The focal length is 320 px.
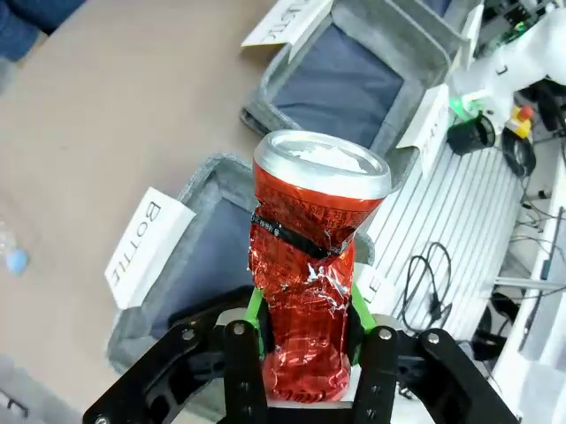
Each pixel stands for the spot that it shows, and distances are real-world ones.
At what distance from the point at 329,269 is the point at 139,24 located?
0.486 meters

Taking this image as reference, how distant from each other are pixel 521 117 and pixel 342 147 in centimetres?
91.4

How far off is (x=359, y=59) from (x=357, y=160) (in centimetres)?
45.4

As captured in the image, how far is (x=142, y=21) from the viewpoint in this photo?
0.400 metres

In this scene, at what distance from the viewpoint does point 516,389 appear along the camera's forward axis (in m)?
0.606

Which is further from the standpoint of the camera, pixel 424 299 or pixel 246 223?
pixel 424 299

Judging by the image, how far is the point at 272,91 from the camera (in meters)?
0.440

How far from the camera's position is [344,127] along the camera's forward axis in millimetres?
471

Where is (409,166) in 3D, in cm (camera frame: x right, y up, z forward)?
(16.8, 6.7, 40.0)

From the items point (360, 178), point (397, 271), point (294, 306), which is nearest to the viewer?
point (360, 178)

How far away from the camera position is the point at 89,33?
37.7 cm

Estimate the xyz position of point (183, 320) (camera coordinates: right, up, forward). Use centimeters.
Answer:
(-12.5, -13.0, 37.6)

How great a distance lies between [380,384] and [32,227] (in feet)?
1.525

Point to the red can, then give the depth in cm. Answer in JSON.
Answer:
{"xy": [309, 255], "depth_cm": 11.7}

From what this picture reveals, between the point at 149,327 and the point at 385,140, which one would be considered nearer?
the point at 149,327

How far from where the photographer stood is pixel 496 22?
1296 mm

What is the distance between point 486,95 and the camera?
643 millimetres

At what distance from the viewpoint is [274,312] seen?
12.6cm
